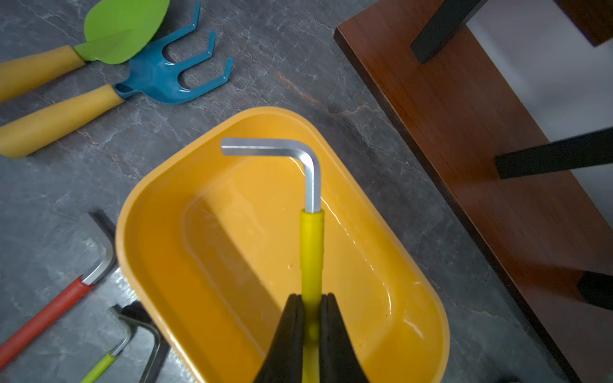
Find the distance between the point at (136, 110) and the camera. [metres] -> 0.219m
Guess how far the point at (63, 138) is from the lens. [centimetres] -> 20.7cm
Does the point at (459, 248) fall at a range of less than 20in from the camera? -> Yes
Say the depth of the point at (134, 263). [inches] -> 5.8in
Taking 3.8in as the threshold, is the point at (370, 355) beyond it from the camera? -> Yes
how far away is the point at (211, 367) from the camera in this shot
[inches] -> 6.0in
